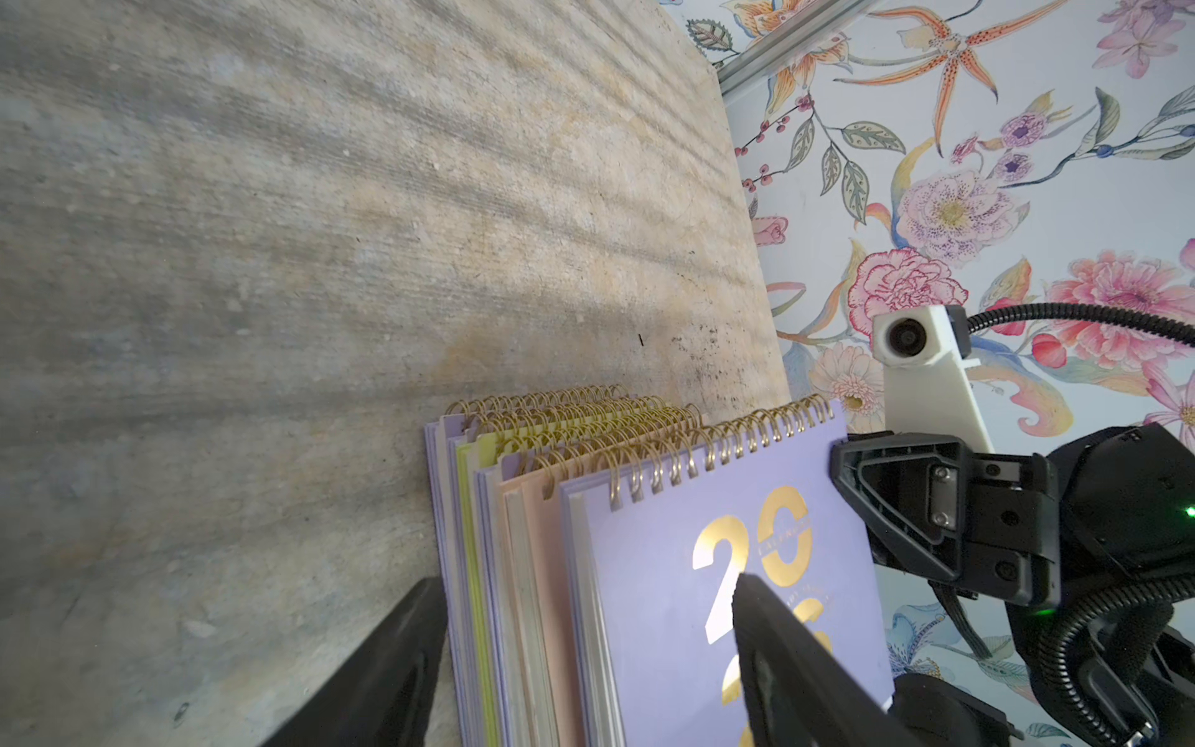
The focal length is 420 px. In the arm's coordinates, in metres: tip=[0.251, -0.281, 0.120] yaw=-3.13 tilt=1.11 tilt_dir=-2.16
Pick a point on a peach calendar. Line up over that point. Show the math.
Peach calendar: at (543, 549)
Where the gripper would land: (380, 573)
Error right in the picture ~ 0.023 m
Error up in the picture ~ 0.009 m
Picture right, in the arm's axes = (cos(yaw), sin(yaw)) = (cos(-3.13), sin(-3.13)) = (-1.000, -0.012)
Picture up, in the arm's axes = (-sin(yaw), cos(yaw)) = (0.012, -1.000)
Move = error right * picture right + error up * picture up = 0.023 * (-1.000, -0.012) + 0.009 * (0.012, -1.000) = (-0.023, -0.009) m
New position = tip + move = (0.251, -0.281) + (-0.023, -0.009) = (0.228, -0.290) m
Distance to move = sqrt((-0.023)**2 + (-0.009)**2) = 0.025 m
Lined up to begin with (within 0.02 m)? 0.025 >= 0.02, so no
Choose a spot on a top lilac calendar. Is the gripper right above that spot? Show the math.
Top lilac calendar: at (711, 517)
Where the gripper would land: (380, 573)
Error right in the picture ~ 0.069 m
Error up in the picture ~ 0.018 m
Picture right, in the arm's axes = (cos(yaw), sin(yaw)) = (cos(-3.13), sin(-3.13)) = (-1.000, -0.012)
Picture up, in the arm's axes = (-sin(yaw), cos(yaw)) = (0.012, -1.000)
Move = error right * picture right + error up * picture up = 0.069 * (-1.000, -0.012) + 0.018 * (0.012, -1.000) = (-0.069, -0.019) m
New position = tip + move = (0.251, -0.281) + (-0.069, -0.019) = (0.182, -0.300) m
Distance to move = sqrt((-0.069)**2 + (-0.019)**2) = 0.072 m
Lined up (within 0.02 m)? 0.072 >= 0.02, so no
